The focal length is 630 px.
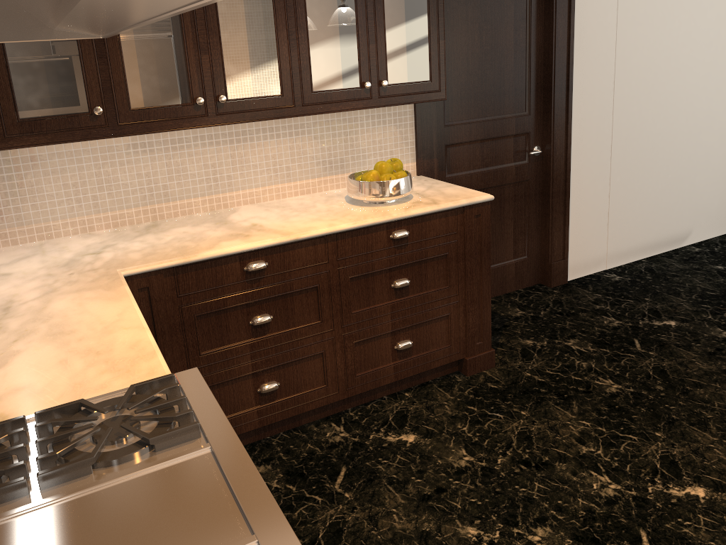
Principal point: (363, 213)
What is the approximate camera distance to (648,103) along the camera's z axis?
14.0 feet

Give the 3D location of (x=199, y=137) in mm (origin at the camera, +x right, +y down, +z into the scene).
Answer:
(-752, -349, 2881)

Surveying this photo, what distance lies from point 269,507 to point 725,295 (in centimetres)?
374

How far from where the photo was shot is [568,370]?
313 centimetres

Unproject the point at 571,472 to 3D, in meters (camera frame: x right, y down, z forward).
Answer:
(0.80, 0.99, 2.40)

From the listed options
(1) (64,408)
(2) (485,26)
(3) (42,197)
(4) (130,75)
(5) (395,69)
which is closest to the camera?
(1) (64,408)

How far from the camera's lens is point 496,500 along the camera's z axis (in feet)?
7.48

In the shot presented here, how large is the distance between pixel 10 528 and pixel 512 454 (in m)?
1.97

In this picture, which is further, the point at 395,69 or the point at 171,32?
the point at 395,69

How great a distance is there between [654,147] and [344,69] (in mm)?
2642

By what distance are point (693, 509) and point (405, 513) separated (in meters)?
1.00

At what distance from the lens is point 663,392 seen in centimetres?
289

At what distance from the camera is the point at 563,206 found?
4073mm

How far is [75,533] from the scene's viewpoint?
0.99 m

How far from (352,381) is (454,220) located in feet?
2.86

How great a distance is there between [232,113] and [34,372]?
4.58ft

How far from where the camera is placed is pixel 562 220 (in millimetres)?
4098

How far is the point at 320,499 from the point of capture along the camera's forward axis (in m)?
2.34

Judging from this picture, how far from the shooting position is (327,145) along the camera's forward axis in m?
3.20

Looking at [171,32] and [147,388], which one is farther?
[171,32]

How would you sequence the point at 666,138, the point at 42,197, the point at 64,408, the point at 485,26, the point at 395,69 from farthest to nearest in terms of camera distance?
the point at 666,138, the point at 485,26, the point at 395,69, the point at 42,197, the point at 64,408

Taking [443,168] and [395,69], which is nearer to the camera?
[395,69]

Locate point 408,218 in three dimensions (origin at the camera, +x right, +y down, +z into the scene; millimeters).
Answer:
(201, 22, 2790)
